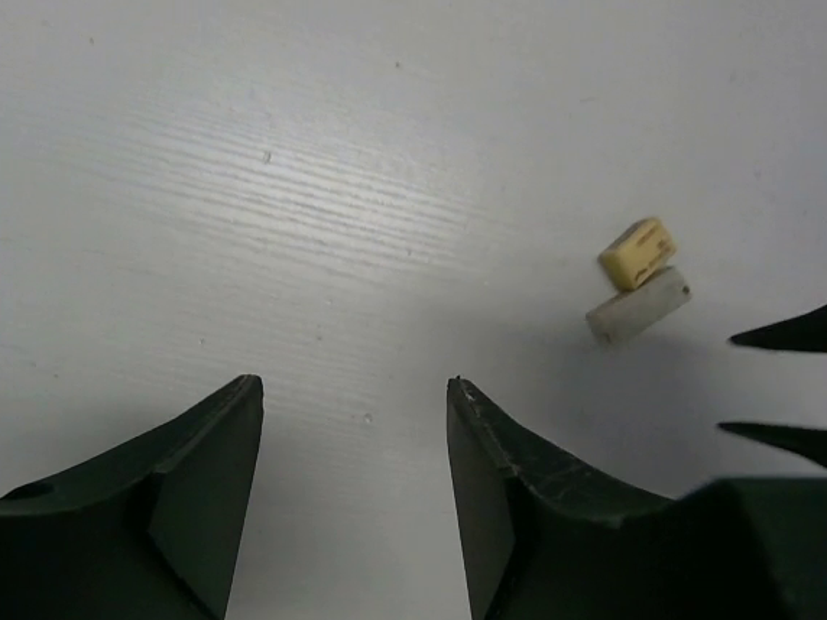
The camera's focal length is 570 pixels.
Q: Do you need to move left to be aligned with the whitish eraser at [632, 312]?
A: nope
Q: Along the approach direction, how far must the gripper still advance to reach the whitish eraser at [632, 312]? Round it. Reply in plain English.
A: In the pointing direction, the distance still to close between the jaws and the whitish eraser at [632, 312] is 10 cm.
